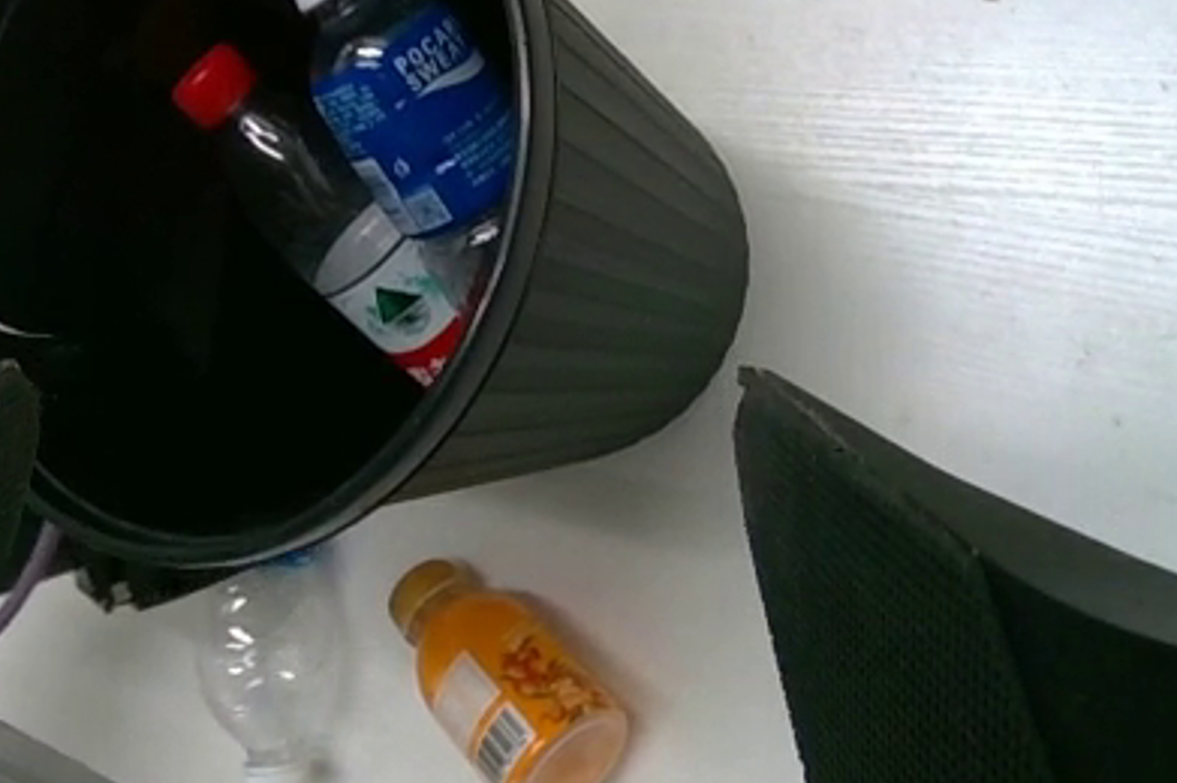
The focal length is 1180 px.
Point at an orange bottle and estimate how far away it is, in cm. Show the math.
Position in the image: (501, 682)
Opposite edges: (445, 728), (552, 636)
Apparent size = √((552 - 445)² + (728 - 636)²) = 141 px
Actual size ≈ 6.1 cm
Distance = focal length × actual size / apparent size = 1180 × 6.1 / 141 = 51.0 cm
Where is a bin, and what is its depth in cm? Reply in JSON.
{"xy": [227, 426], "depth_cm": 46.2}
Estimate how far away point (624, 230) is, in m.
0.377
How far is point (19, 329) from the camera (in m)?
0.422
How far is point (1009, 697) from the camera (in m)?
0.079
